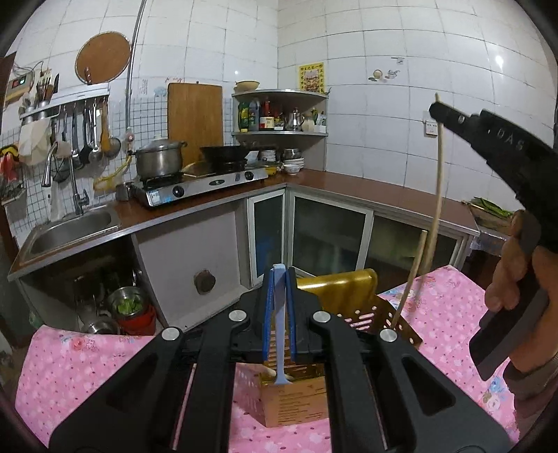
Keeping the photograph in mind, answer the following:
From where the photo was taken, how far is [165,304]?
2.977ft

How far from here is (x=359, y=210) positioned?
103.5 centimetres

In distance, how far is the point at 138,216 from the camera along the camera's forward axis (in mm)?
748

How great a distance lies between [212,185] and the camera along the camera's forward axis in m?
0.989

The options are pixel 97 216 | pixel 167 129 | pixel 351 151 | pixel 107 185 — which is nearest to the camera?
pixel 97 216

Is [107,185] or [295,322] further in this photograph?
[107,185]

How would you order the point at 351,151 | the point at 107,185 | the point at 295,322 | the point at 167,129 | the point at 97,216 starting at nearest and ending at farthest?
the point at 295,322 < the point at 97,216 < the point at 107,185 < the point at 167,129 < the point at 351,151

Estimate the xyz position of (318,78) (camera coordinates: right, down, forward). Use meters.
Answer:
(0.332, -1.198, 1.489)

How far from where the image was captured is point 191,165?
131.0 centimetres

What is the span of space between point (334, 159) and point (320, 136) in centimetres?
22.6

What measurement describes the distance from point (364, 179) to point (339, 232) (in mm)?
556

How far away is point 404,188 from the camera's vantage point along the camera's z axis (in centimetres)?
130.2

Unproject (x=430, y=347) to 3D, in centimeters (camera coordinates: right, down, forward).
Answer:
(25.7, 21.3, 25.2)

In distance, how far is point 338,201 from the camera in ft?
3.619

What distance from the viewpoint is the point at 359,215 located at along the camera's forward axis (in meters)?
1.052

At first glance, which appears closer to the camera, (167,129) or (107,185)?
(107,185)

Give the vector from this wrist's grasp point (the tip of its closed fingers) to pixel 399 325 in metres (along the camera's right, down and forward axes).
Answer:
(0.130, 0.076, 0.055)

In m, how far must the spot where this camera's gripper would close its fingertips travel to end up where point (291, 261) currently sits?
1.374

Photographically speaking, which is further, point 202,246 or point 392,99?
point 392,99

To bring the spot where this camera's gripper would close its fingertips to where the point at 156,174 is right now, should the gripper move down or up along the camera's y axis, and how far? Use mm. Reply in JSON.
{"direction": "up", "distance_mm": 259}

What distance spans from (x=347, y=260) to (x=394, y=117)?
3.420 feet

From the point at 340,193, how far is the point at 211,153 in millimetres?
747

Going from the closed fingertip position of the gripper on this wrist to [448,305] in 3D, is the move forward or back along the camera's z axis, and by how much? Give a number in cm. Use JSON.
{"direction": "forward", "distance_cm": 20.1}

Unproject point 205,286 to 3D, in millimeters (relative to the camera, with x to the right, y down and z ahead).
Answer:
(-402, 354, 1102)

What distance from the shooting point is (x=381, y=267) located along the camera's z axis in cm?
107.9

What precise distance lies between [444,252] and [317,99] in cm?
141.9

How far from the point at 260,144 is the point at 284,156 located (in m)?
0.224
